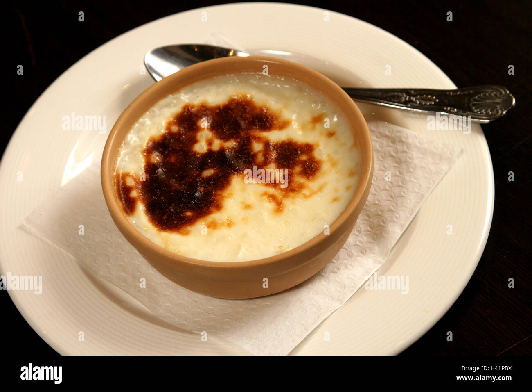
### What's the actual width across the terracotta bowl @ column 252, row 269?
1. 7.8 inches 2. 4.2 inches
2. 4.2 inches

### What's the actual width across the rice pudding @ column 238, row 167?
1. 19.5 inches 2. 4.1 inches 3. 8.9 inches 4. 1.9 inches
2. 4.1 inches

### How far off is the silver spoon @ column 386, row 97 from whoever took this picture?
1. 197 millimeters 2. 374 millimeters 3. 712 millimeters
2. 374 millimeters

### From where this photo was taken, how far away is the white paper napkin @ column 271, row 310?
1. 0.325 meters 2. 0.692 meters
1. 0.325 meters

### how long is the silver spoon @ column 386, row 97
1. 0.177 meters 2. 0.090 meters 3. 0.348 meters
1. 0.177 meters

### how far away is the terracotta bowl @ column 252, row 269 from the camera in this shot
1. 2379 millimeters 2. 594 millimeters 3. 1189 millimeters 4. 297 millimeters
4. 297 millimeters

